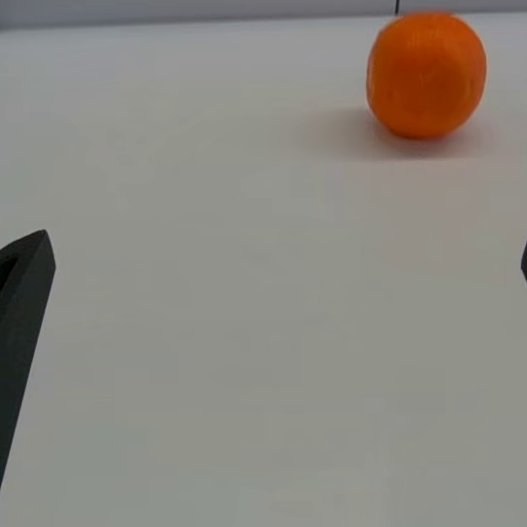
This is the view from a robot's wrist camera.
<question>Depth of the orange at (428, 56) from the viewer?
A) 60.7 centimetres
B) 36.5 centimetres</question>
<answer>B)</answer>
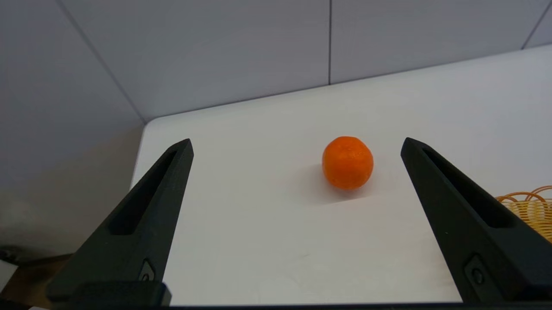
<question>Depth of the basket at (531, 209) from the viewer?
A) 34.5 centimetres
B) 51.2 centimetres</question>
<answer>A)</answer>
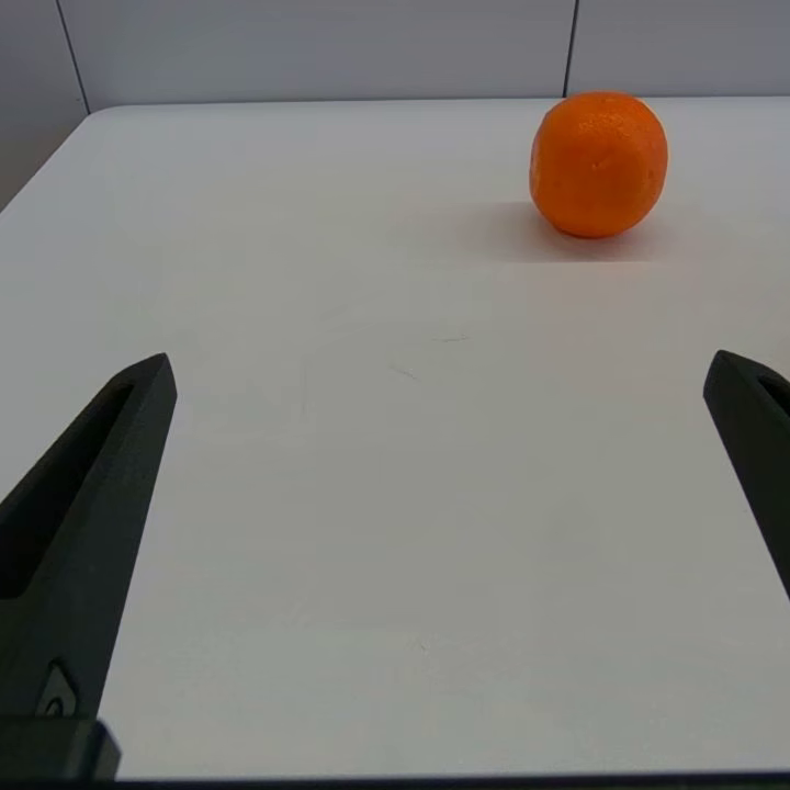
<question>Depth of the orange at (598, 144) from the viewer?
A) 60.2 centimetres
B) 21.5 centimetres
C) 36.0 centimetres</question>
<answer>C)</answer>
